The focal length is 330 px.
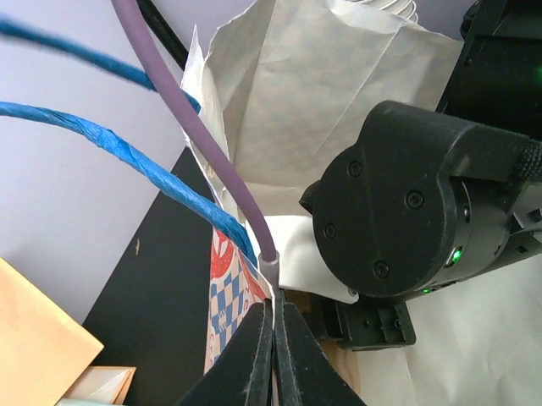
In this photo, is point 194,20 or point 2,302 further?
point 194,20

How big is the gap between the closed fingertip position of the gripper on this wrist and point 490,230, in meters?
0.08

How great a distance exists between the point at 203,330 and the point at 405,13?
0.54 m

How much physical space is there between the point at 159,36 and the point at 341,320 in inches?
31.26

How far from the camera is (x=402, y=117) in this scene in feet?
0.36

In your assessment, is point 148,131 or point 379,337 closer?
point 379,337

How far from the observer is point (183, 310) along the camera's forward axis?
1.698 ft

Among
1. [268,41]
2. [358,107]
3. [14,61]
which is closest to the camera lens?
[268,41]

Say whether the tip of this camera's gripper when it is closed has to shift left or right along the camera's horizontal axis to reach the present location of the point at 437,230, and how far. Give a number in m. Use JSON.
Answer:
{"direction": "right", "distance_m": 0.048}

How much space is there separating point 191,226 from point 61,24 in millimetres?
442

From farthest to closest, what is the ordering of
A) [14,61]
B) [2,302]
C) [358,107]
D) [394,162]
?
[14,61], [2,302], [358,107], [394,162]

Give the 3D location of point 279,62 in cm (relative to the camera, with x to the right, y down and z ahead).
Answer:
(0.4, -9.4, 21.7)

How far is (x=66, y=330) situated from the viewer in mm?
475

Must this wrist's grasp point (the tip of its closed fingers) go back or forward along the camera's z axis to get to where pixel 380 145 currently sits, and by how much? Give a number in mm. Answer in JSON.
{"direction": "forward", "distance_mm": 19}

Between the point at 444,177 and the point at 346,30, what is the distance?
0.14 meters

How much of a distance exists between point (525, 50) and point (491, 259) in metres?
0.09

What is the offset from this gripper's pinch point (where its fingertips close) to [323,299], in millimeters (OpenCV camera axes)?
(32, 28, 120)

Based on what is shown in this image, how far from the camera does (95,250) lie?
65.4 centimetres

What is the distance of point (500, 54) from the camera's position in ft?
0.48

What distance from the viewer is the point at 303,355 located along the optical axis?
0.202ft

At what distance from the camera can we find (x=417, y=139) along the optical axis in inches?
4.05

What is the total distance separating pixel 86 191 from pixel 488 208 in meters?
0.69

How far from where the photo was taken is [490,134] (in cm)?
10.1

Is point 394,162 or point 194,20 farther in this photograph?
point 194,20

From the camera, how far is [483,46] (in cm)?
15.1

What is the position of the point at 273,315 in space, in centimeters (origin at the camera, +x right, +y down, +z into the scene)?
(0.0, 2.7, 8.1)

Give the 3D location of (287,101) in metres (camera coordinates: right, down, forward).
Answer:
(0.011, -0.076, 0.242)
